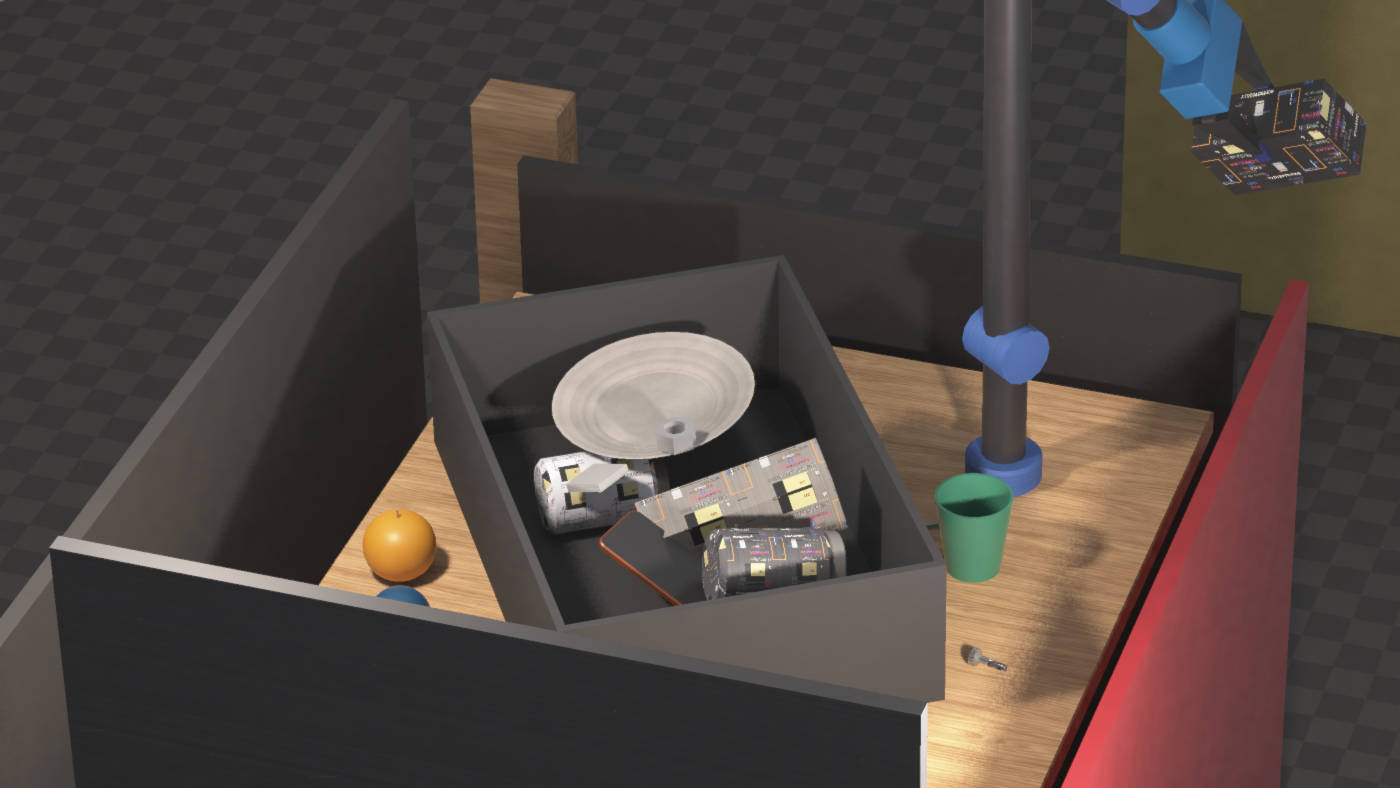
| depth to the tile near (597, 477) (m) | 5.40 |
| the box near (1293, 137) camera depth (m) | 5.49 |
| which nearer the surface at (256, 539) or the surface at (1311, 663) | surface at (256, 539) |
| the surface at (408, 387) depth value (m) | 5.97 |
| 3D distance between the tile near (597, 477) and the box near (1293, 137) (m) | 0.83 |
| the surface at (729, 302) observed depth (m) | 5.63 |
| the cup near (973, 524) to the surface at (408, 387) dist (m) | 0.89 |
